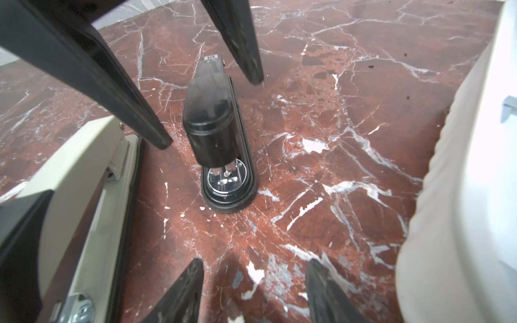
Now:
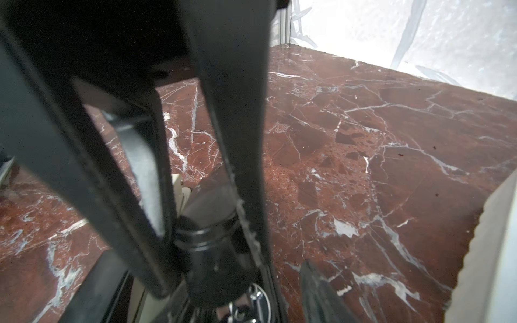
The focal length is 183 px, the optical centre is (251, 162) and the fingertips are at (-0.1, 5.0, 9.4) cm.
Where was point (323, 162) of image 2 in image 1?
[290, 87]
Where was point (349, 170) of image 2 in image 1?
[318, 90]
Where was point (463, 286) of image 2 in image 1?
[433, 169]
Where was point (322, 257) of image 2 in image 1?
[290, 177]
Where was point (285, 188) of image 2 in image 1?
[249, 118]
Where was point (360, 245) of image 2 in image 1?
[331, 158]
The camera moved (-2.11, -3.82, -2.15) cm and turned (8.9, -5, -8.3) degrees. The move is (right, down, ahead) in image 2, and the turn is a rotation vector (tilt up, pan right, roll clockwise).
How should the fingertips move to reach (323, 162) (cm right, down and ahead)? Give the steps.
In image 1: (290, 87)
Lens distortion: small, but non-square pixels can throw off triangulation
Depth ≈ 22.6 cm
Right of the camera = (x − centre x) × depth ÷ focal length = (323 − 251) × 22.6 ÷ 183 = 8.9 cm
Down from the camera = (y − centre y) × depth ÷ focal length = (162 − 162) × 22.6 ÷ 183 = 0.0 cm
Offset = (right, down, depth) − fingertips = (8.9, 0.0, 22.6) − (-0.1, 5.0, 9.4) = (9.0, -5.0, 13.2) cm
Between the fingers? no
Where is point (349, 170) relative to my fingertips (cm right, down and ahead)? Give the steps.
In image 1: (318, 90)
Lens distortion: small, but non-square pixels can throw off triangulation
Depth ≈ 21.4 cm
Right of the camera = (x − centre x) × depth ÷ focal length = (349 − 251) × 21.4 ÷ 183 = 11.5 cm
Down from the camera = (y − centre y) × depth ÷ focal length = (170 − 162) × 21.4 ÷ 183 = 0.9 cm
Offset = (right, down, depth) − fingertips = (11.5, 0.9, 21.4) − (-0.1, 5.0, 9.4) = (11.6, -4.1, 12.0) cm
Between the fingers? no
